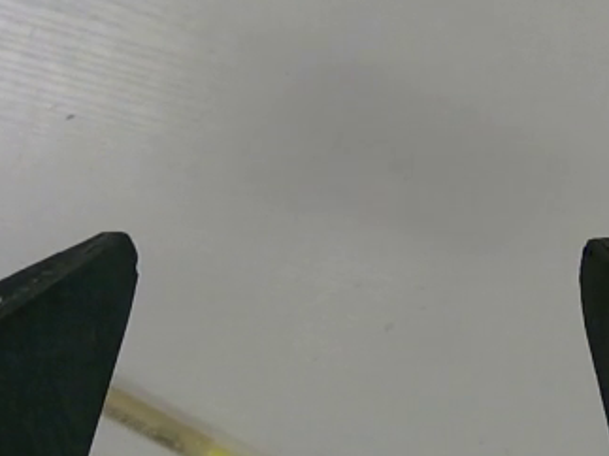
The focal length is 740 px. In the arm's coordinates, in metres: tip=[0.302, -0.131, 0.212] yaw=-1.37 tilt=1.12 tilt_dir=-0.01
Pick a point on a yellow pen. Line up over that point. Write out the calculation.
Yellow pen: at (131, 409)
Where the gripper would land: (186, 282)
Error right in the picture ~ -0.020 m
Error up in the picture ~ -0.054 m
Picture right, in the arm's axes = (cos(yaw), sin(yaw)) = (cos(-1.37), sin(-1.37)) = (0.199, -0.980)
Picture up, in the arm's axes = (-sin(yaw), cos(yaw)) = (0.980, 0.199)
Move = error right * picture right + error up * picture up = -0.020 * (0.199, -0.980) + (-0.054) * (0.980, 0.199) = (-0.057, 0.009) m
Goal = tip + move = (0.302, -0.131) + (-0.057, 0.009) = (0.245, -0.122) m
Length of the move = sqrt((-0.057)**2 + 0.009**2) = 0.058 m
Lined up before the move (within 0.02 m)? 0.058 >= 0.02, so no
